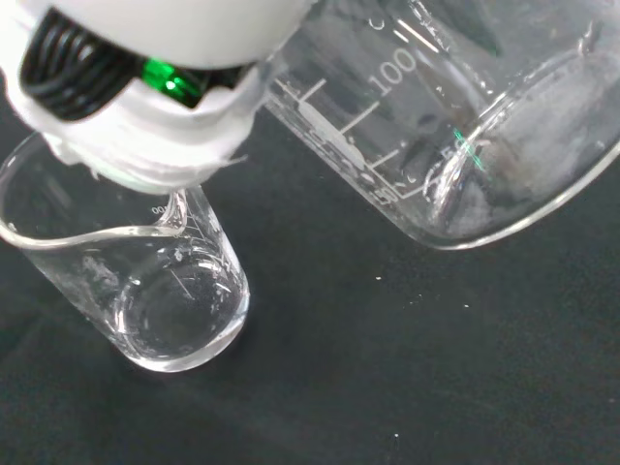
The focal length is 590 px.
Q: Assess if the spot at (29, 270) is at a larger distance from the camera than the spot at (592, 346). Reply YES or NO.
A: YES
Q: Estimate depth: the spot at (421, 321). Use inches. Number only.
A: 10.1
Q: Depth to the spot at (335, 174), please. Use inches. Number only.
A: 12.5
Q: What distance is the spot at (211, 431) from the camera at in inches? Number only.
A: 9.5
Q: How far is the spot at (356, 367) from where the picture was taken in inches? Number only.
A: 9.8
